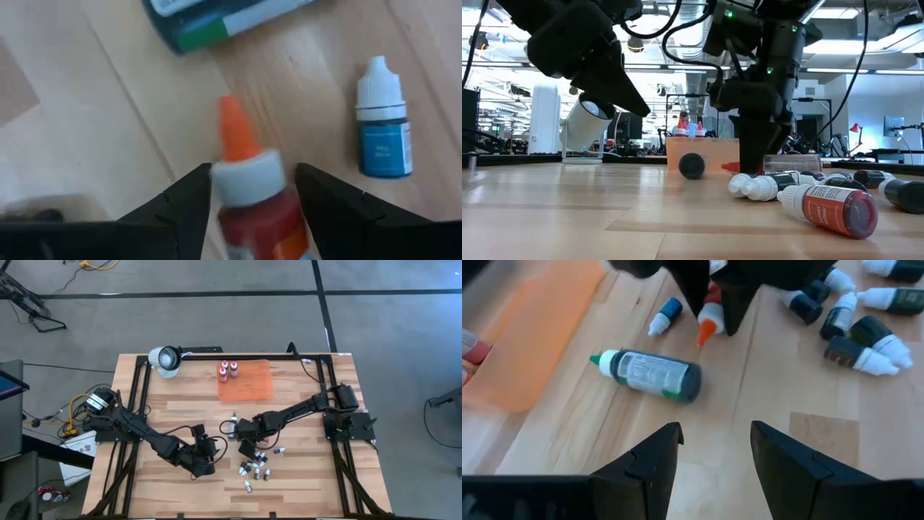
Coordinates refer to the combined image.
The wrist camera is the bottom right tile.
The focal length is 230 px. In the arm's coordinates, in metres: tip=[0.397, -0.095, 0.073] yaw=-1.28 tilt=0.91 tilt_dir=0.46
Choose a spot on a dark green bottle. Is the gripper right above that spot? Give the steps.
Dark green bottle: at (654, 375)
Where the gripper would land: (729, 469)
Offset right in the image ≈ -0.053 m
Offset up in the image ≈ 0.070 m
Image right, in the arm's axes = (cos(yaw), sin(yaw)) = (cos(-1.28), sin(-1.28)) = (0.287, -0.958)
Image up, in the arm's axes = (-sin(yaw), cos(yaw)) = (0.958, 0.287)
Move = offset right × image right + offset up × image up = -0.053 × (0.287, -0.958) + 0.070 × (0.958, 0.287) = (0.052, 0.071) m
Goal = tip + move = (0.397, -0.095) + (0.052, 0.071) = (0.449, -0.024) m
Distance to move = √(0.052² + 0.071²) = 0.088 m
Lined up (within 0.02 m)? 0.088 ≥ 0.02, so no
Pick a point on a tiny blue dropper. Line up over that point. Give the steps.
Tiny blue dropper: at (665, 316)
Where the gripper would land: (729, 469)
Offset right in the image ≈ -0.052 m
Offset up in the image ≈ 0.154 m
Image right, in the arm's axes = (cos(yaw), sin(yaw)) = (cos(-1.28), sin(-1.28)) = (0.287, -0.958)
Image up, in the arm's axes = (-sin(yaw), cos(yaw)) = (0.958, 0.287)
Move = offset right × image right + offset up × image up = -0.052 × (0.287, -0.958) + 0.154 × (0.958, 0.287) = (0.133, 0.094) m
Goal = tip + move = (0.397, -0.095) + (0.133, 0.094) = (0.530, -0.001) m
Distance to move = √(0.133² + 0.094²) = 0.163 m
Lined up to begin with (within 0.02 m)? 0.163 ≥ 0.02, so no
